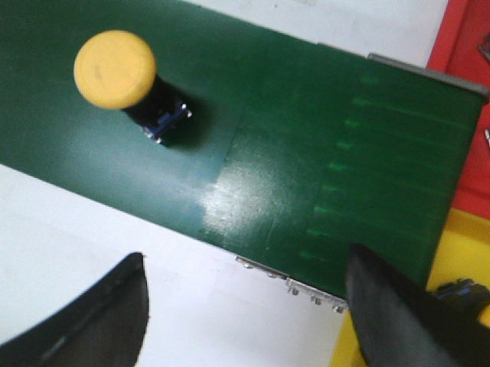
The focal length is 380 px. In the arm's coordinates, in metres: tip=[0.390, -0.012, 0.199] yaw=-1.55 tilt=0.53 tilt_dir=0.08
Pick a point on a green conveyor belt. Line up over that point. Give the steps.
Green conveyor belt: pixel (314, 149)
Spot straight below the gripper: (258, 259)
Gap right in the picture ≈ 0.037 m
Gap up in the picture ≈ 0.067 m
Picture right, in the arm's axes = (cos(yaw), sin(yaw)) = (cos(-1.55), sin(-1.55)) = (0.021, -1.000)
Picture up, in the arm's axes = (-sin(yaw), cos(yaw)) = (1.000, 0.021)
Move = gap right × picture right + gap up × picture up = 0.037 × (0.021, -1.000) + 0.067 × (1.000, 0.021) = (0.068, -0.036) m
Target = tip + move = (0.390, -0.012) + (0.068, -0.036) = (0.458, -0.048) m
Distance to move = √(0.068² + (-0.036)²) = 0.077 m
Lined up already (within 0.02 m)? 0.077 ≥ 0.02, so no
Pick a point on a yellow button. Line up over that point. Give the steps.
Yellow button: pixel (115, 70)
Spot straight below the gripper: (258, 259)
Gap right in the picture ≈ -0.061 m
Gap up in the picture ≈ 0.089 m
Picture right, in the arm's axes = (cos(yaw), sin(yaw)) = (cos(-1.55), sin(-1.55)) = (0.021, -1.000)
Picture up, in the arm's axes = (-sin(yaw), cos(yaw)) = (1.000, 0.021)
Move = gap right × picture right + gap up × picture up = -0.061 × (0.021, -1.000) + 0.089 × (1.000, 0.021) = (0.088, 0.063) m
Target = tip + move = (0.390, -0.012) + (0.088, 0.063) = (0.478, 0.051) m
Distance to move = √(0.088² + 0.063²) = 0.108 m
Lined up already (within 0.02 m)? 0.108 ≥ 0.02, so no
